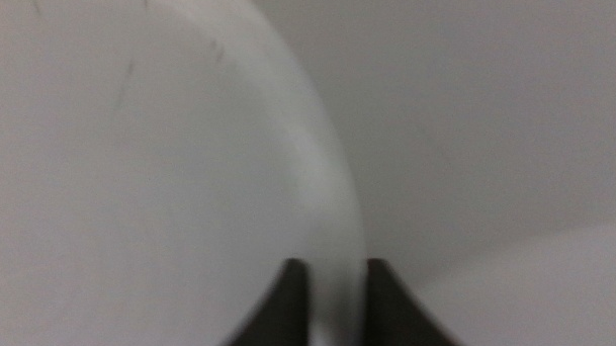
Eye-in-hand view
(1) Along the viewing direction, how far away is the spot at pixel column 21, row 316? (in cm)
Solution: The depth is 12.9 centimetres.
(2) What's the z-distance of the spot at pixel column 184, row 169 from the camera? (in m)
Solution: It's roughly 0.127 metres from the lens.
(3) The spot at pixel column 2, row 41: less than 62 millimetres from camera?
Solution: no
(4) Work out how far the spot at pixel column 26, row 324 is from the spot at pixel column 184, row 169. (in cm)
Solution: Around 6.4 centimetres.
